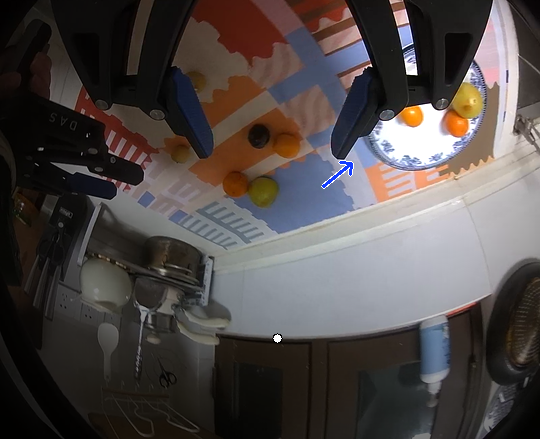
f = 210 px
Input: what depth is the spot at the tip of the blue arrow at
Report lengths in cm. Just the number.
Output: 29.8
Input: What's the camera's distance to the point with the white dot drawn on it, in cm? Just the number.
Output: 46.9
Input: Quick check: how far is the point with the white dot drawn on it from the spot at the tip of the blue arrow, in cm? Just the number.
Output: 45.5
